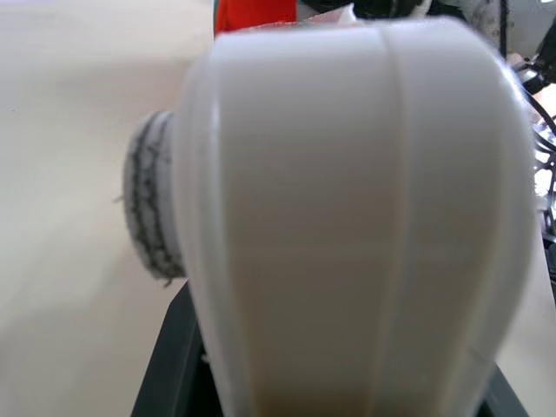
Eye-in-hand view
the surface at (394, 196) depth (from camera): 5.4 centimetres
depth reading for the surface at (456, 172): 5.3 centimetres
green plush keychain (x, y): not in frame
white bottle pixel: (347, 218)
